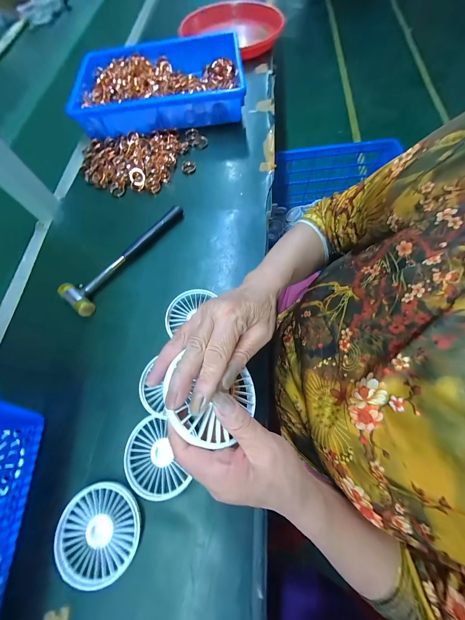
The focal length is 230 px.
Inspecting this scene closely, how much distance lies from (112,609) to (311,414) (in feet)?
0.933

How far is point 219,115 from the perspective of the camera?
1.561ft

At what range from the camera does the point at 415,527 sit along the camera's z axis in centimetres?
16.3

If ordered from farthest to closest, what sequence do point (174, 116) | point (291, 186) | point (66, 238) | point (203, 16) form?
point (291, 186), point (203, 16), point (174, 116), point (66, 238)

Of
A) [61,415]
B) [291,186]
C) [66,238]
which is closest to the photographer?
[61,415]

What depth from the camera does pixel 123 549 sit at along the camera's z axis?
0.814 feet

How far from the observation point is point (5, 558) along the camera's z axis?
0.244 meters

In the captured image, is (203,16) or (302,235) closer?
(302,235)

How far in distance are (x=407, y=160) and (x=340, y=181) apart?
109.0 centimetres

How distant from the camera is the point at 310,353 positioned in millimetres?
259

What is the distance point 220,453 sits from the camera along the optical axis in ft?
0.574

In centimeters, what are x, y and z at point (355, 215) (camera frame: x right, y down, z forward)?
(13.9, -10.7, 25.8)

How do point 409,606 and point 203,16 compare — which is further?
point 203,16

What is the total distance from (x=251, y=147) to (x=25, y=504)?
26.99 inches

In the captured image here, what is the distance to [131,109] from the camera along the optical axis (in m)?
0.454

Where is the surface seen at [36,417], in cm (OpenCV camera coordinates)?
(-25.0, 13.7, 28.9)

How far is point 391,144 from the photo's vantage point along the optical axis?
96.4 cm

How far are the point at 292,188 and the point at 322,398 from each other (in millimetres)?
1128

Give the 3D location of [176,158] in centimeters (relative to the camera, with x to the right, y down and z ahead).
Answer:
(-11.5, -31.0, 46.7)

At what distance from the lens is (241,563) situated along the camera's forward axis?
250mm

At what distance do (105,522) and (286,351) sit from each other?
30.2 cm

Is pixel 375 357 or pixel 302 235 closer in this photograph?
pixel 375 357

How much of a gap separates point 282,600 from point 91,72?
1.109 meters
